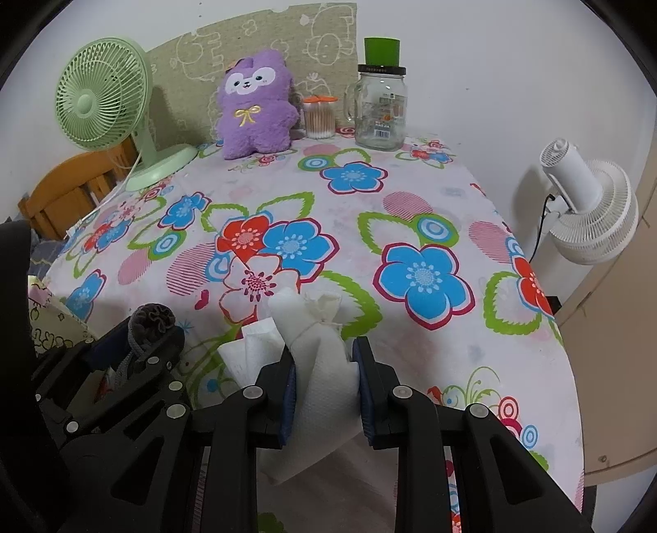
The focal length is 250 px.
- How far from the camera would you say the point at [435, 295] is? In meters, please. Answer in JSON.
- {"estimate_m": 0.18}
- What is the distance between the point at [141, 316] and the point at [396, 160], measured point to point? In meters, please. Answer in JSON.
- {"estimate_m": 0.36}
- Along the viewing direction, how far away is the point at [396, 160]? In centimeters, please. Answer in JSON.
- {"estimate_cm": 33}
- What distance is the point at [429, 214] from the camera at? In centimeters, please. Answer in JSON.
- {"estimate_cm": 24}
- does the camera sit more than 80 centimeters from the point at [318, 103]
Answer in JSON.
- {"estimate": false}
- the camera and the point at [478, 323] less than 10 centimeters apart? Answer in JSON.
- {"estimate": false}
